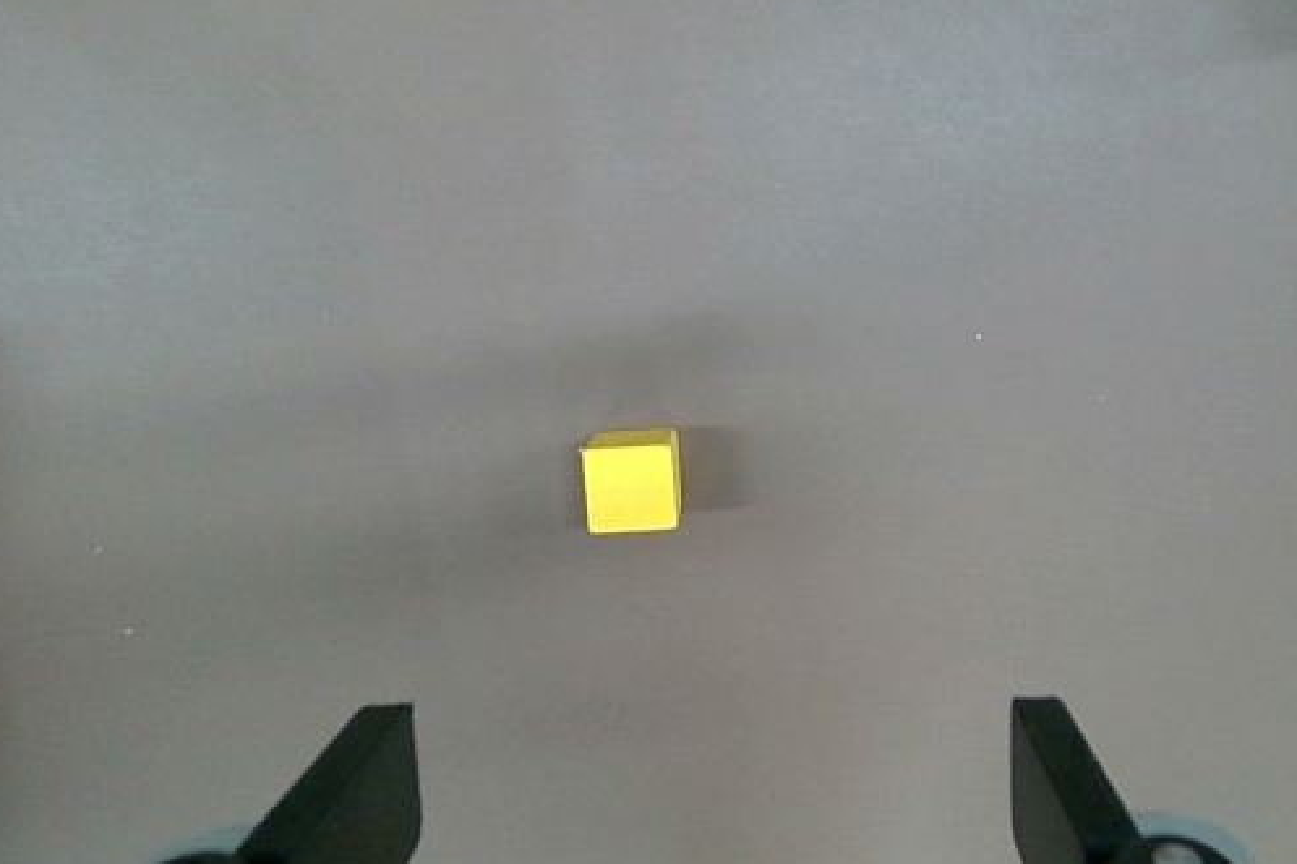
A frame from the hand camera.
How far should the jaws open to grab the small yellow block? No need to be exact. Spell it out. Two inches.
